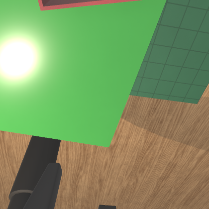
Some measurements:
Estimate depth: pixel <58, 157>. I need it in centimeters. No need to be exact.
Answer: 140 centimeters
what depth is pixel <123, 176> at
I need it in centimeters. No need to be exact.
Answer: 154 centimeters
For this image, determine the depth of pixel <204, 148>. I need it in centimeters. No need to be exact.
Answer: 134 centimeters
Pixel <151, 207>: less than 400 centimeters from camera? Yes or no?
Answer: yes
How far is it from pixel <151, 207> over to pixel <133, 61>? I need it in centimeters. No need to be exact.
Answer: 192 centimeters
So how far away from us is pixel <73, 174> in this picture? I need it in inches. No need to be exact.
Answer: 60 inches
